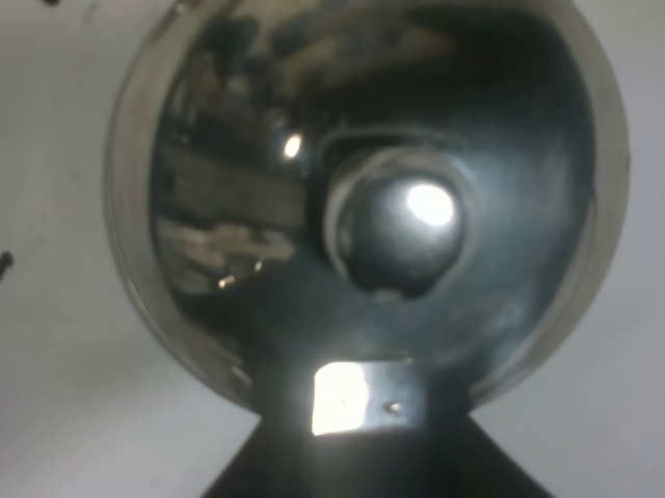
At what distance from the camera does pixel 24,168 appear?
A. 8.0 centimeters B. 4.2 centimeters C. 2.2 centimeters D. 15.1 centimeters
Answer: D
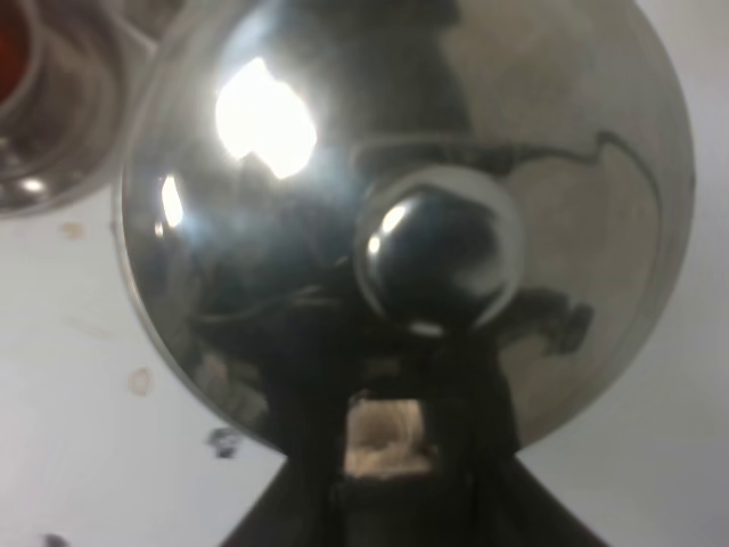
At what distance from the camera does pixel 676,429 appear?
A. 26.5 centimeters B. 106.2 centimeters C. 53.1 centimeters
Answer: A
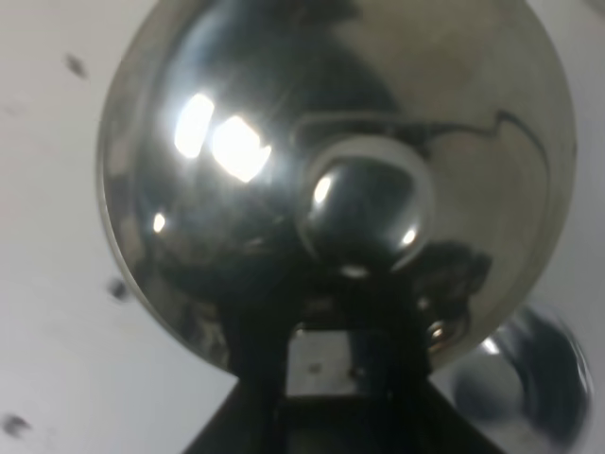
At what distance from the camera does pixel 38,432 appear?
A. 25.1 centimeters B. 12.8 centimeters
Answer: A
